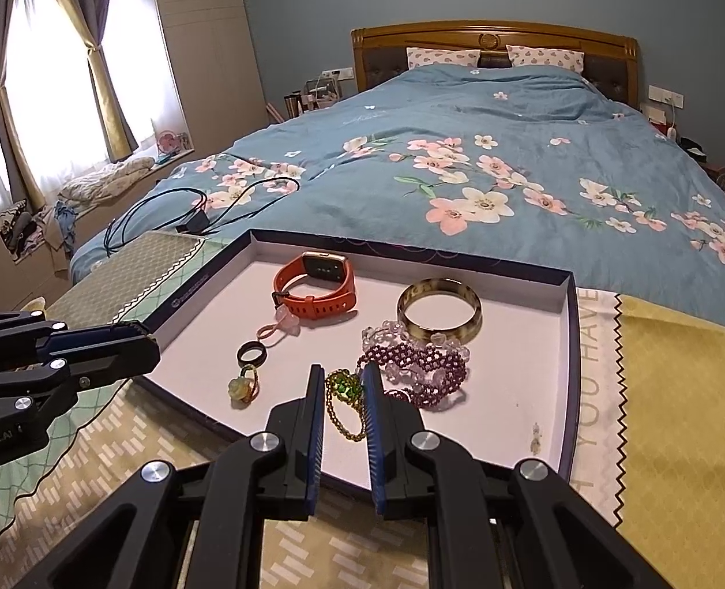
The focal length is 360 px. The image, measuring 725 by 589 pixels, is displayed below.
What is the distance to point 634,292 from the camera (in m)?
0.34

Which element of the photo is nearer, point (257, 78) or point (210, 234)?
point (210, 234)

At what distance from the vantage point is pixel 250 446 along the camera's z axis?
76 millimetres

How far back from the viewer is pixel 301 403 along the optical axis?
0.10 m

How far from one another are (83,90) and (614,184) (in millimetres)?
2840

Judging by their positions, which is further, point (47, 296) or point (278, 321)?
point (47, 296)

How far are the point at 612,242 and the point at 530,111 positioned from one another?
1.01 meters

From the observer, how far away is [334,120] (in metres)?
1.19

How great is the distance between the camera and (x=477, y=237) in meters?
0.45

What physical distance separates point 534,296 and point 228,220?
635 mm

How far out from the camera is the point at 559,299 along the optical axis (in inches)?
9.36

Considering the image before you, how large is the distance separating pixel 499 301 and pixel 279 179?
0.74 m

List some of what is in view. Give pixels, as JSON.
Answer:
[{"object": "yellowish flower-shaped ring", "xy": [242, 387]}]

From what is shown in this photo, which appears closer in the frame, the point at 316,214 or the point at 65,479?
the point at 65,479

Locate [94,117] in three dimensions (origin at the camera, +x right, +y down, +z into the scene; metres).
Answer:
(-1.820, -1.221, 1.686)

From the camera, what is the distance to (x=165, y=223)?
68.9 centimetres

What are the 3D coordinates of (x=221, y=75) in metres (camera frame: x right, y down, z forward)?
(-1.032, -1.642, 2.136)

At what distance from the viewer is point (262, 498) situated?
66 mm
